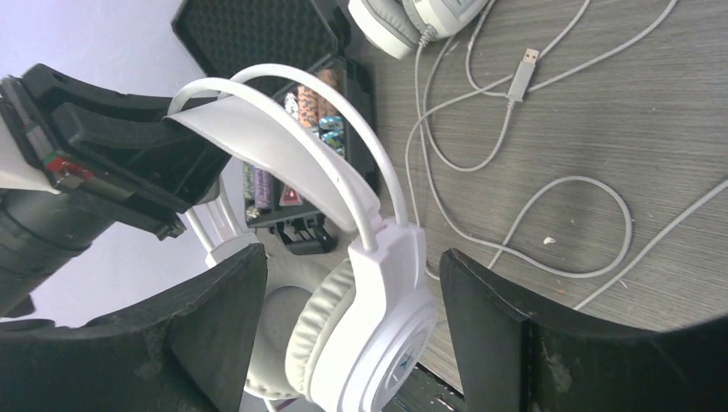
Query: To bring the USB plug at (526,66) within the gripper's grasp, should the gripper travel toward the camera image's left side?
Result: no
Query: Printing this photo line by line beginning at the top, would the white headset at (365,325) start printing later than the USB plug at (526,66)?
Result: yes
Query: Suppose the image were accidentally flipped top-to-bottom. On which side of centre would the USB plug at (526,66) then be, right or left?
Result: right
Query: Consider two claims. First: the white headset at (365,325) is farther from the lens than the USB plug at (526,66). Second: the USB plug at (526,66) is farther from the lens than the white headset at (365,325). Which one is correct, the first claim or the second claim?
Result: the second claim
